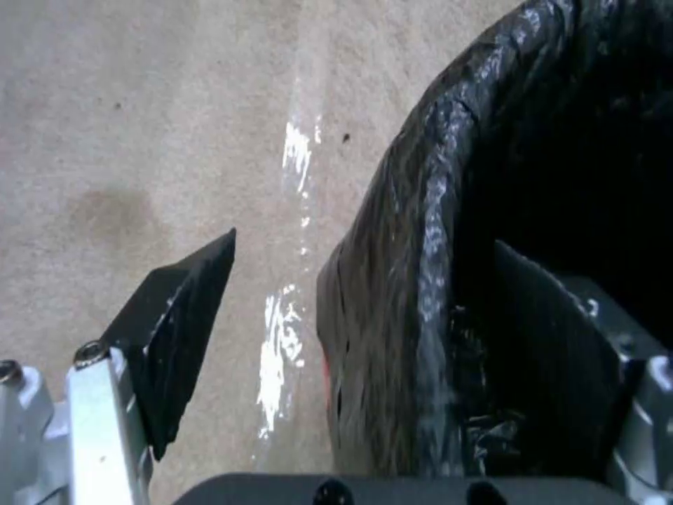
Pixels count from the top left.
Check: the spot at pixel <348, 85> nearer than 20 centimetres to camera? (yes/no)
No.
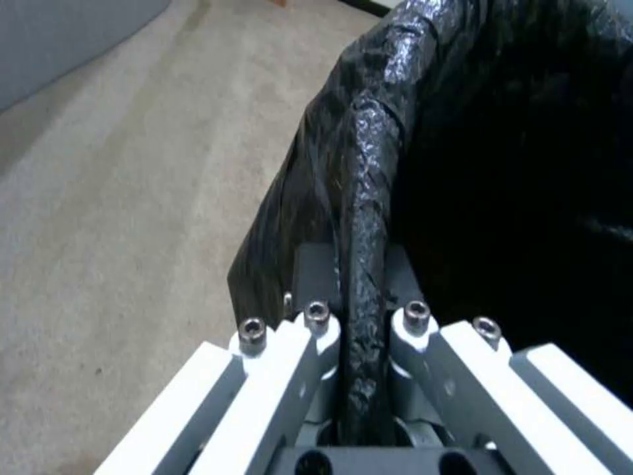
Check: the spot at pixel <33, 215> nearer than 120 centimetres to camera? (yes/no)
Yes.
